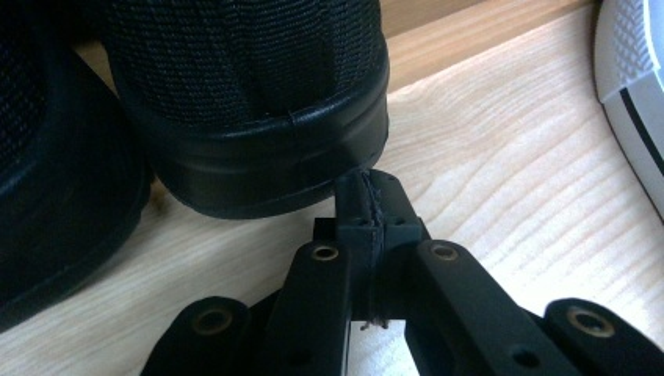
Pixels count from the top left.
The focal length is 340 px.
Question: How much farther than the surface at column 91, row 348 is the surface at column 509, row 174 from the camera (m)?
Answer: 0.038m.

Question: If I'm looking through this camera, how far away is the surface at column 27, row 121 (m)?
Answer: 0.071m.

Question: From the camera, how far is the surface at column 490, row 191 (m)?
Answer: 0.138m.

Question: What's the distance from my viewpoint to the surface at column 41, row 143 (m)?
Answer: 0.073m.

